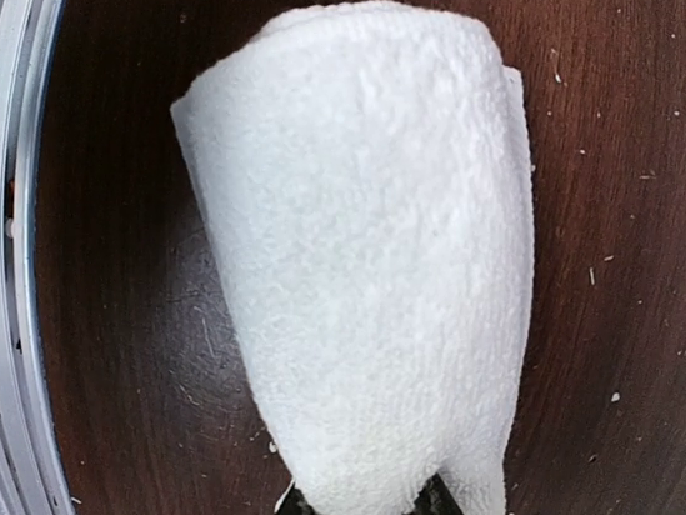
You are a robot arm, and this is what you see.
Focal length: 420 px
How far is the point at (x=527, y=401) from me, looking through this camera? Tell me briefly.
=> Approximately 0.11 m.
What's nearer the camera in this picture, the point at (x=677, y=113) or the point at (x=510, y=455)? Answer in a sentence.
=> The point at (x=677, y=113) is closest.
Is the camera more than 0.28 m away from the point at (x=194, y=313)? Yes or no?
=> no
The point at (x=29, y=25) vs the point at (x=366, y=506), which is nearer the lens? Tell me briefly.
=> The point at (x=366, y=506).
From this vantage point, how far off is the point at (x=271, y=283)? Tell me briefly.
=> Depth: 0.07 m.
